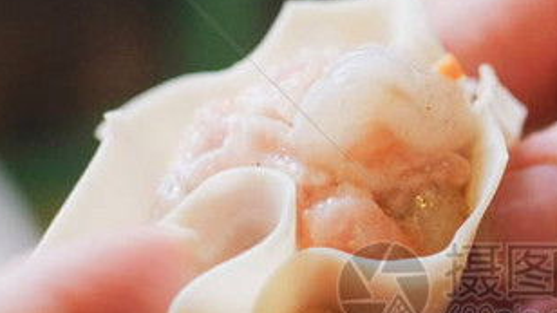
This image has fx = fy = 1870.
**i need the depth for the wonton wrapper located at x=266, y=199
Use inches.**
Approximately 9.1 inches.

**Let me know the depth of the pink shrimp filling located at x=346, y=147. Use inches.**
About 9.2 inches from the camera.

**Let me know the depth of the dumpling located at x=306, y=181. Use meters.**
It's roughly 0.233 meters from the lens.

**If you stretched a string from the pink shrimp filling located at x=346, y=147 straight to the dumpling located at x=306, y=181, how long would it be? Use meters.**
0.007 meters

